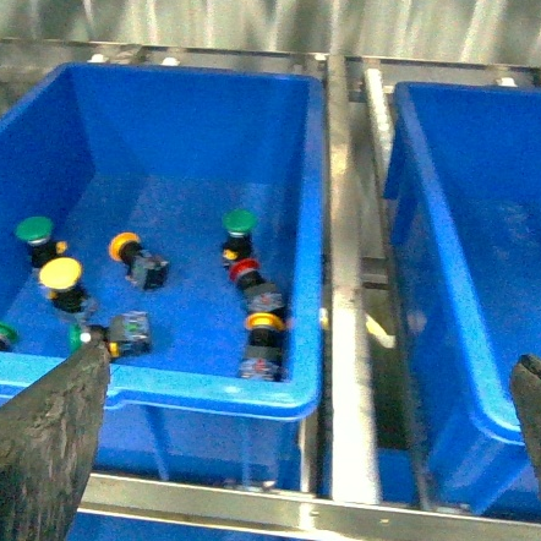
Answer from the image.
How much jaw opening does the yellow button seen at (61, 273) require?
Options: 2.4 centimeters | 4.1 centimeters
4.1 centimeters
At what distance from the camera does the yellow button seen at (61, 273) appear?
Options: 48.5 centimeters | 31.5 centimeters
48.5 centimeters
